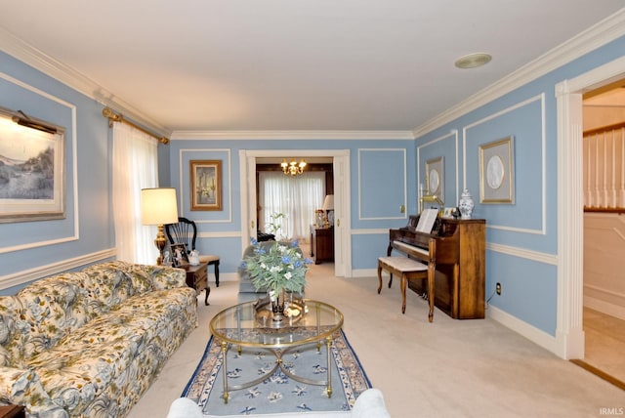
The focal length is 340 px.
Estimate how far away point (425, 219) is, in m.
4.203
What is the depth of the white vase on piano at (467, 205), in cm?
375.4
